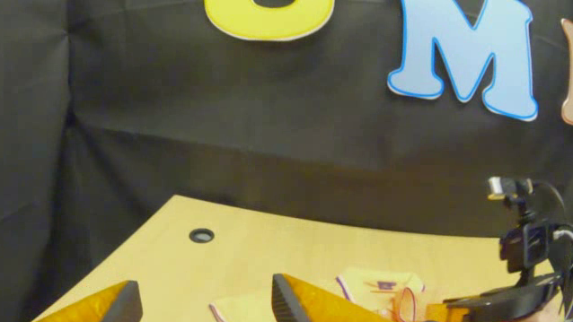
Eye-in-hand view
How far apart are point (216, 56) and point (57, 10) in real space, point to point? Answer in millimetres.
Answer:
Approx. 560 mm.
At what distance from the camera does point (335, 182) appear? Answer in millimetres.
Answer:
Approx. 684 mm.
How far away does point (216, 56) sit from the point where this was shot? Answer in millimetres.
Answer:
Approx. 615 mm.
